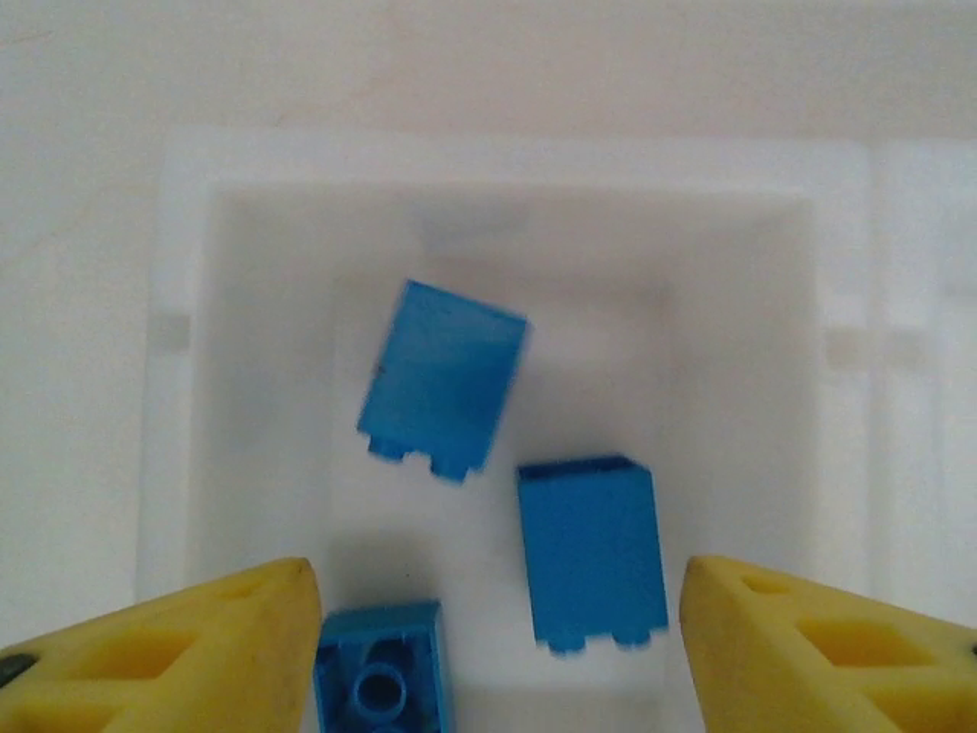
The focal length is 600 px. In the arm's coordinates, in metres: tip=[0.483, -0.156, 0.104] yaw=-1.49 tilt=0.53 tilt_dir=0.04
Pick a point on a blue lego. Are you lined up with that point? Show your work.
Blue lego: at (588, 507)
Where the gripper would land: (492, 512)
Gap right in the image ≈ 0.022 m
Gap up in the image ≈ 0.005 m
Image right, in the arm's axes = (cos(yaw), sin(yaw)) = (cos(-1.49), sin(-1.49)) = (0.081, -0.997)
Image up, in the arm's axes = (-sin(yaw), cos(yaw)) = (0.997, 0.081)
Move = gap right * image right + gap up * image up = 0.022 * (0.081, -0.997) + 0.005 * (0.997, 0.081) = (0.007, -0.022) m
New position = tip + move = (0.483, -0.156) + (0.007, -0.022) = (0.490, -0.178) m
Length of the move = sqrt(0.007^2 + (-0.022)^2) = 0.023 m
Lined up (within 0.02 m)? 0.023 >= 0.02, so no
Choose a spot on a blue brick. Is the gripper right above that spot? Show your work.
Blue brick: at (382, 671)
Where the gripper would land: (492, 512)
Gap right in the image ≈ -0.028 m
Gap up in the image ≈ -0.036 m
Image right, in the arm's axes = (cos(yaw), sin(yaw)) = (cos(-1.49), sin(-1.49)) = (0.081, -0.997)
Image up, in the arm's axes = (-sin(yaw), cos(yaw)) = (0.997, 0.081)
Move = gap right * image right + gap up * image up = -0.028 * (0.081, -0.997) + (-0.036) * (0.997, 0.081) = (-0.038, 0.025) m
New position = tip + move = (0.483, -0.156) + (-0.038, 0.025) = (0.445, -0.131) m
Length of the move = sqrt((-0.038)^2 + 0.025^2) = 0.045 m
Lined up (within 0.02 m)? 0.045 >= 0.02, so no
